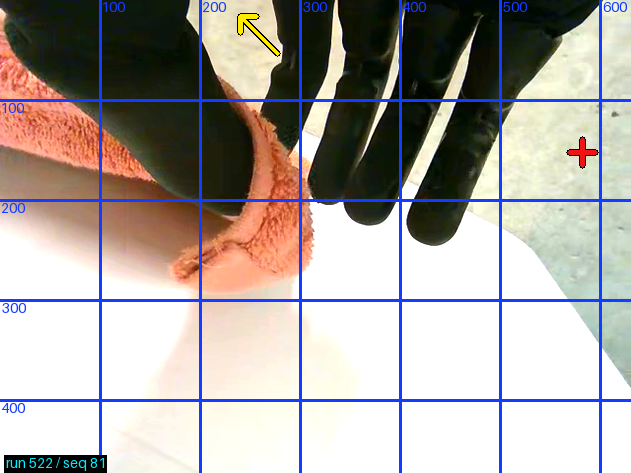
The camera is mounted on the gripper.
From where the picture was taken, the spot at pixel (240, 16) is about 58.1 cm away.
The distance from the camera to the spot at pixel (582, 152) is 54.9 cm.
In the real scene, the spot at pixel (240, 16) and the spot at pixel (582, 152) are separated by 53.8 cm, point to point.
